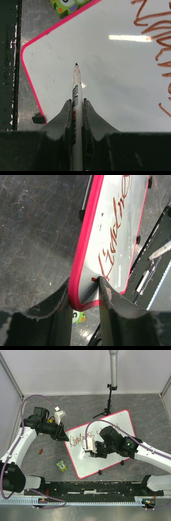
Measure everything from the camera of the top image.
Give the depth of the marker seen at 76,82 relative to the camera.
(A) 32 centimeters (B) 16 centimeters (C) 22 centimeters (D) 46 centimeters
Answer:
B
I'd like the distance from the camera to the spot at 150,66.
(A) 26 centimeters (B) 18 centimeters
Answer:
B
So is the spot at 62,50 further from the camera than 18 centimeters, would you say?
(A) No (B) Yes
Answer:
B
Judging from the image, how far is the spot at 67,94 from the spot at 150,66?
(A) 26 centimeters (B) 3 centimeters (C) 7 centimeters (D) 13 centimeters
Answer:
D
